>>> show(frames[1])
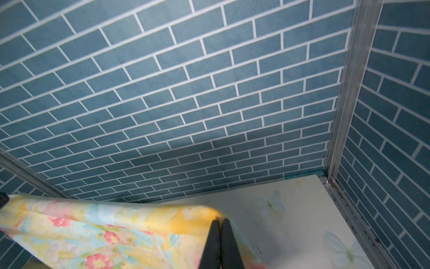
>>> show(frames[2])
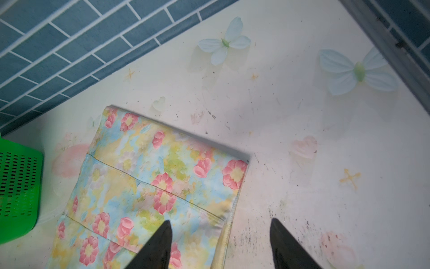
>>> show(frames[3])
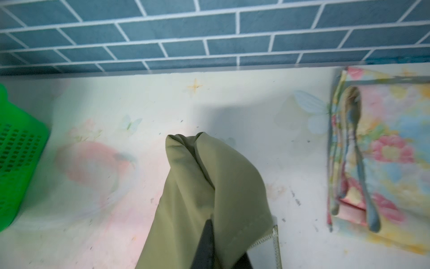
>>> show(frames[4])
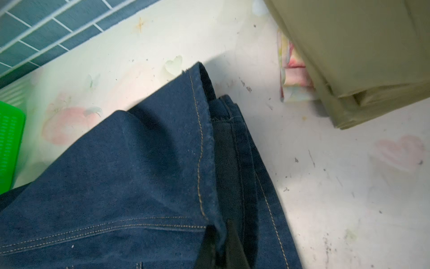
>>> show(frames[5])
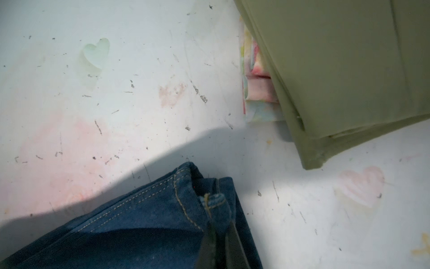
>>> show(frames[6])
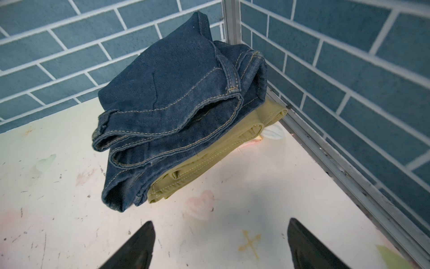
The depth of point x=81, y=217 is 7.9 inches.
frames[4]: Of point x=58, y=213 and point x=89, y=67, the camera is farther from point x=89, y=67.
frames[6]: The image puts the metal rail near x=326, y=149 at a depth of 10.1 inches.
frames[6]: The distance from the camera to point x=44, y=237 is 7.6 inches.
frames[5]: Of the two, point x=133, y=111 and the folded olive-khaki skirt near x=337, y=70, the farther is point x=133, y=111.
